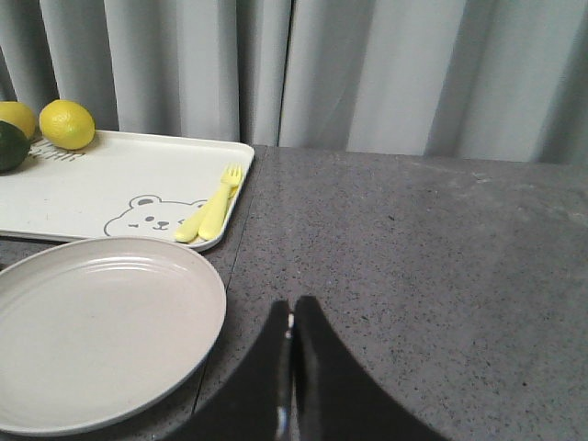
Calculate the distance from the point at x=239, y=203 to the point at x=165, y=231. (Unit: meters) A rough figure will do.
0.10m
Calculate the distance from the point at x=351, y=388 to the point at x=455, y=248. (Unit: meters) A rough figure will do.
0.45m
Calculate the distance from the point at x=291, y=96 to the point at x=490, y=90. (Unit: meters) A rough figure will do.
0.30m
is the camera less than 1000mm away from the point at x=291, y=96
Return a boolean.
True
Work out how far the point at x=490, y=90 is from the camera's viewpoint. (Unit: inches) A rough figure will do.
27in
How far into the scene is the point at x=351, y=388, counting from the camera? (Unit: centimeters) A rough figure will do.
7cm
